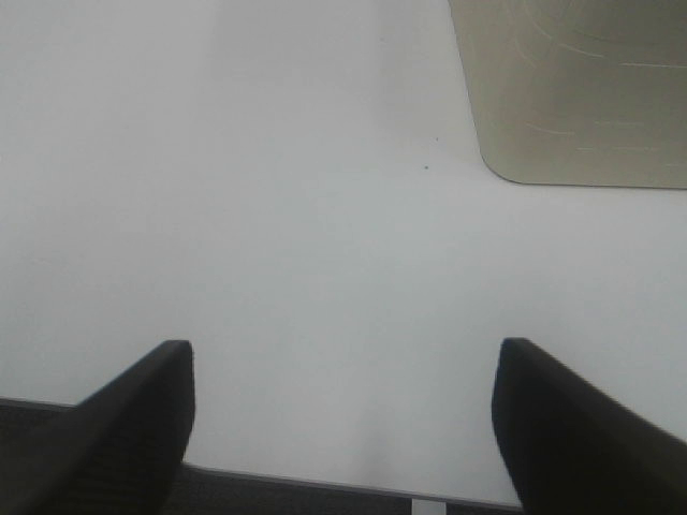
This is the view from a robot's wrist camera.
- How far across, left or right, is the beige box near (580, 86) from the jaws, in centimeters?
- The arm's lateral step to align the jaws with the beige box near (580, 86) is 15.2 cm to the right.
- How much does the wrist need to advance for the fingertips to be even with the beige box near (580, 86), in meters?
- Projected onto the approach axis, the distance from the fingertips to the beige box near (580, 86) comes to 0.244 m.
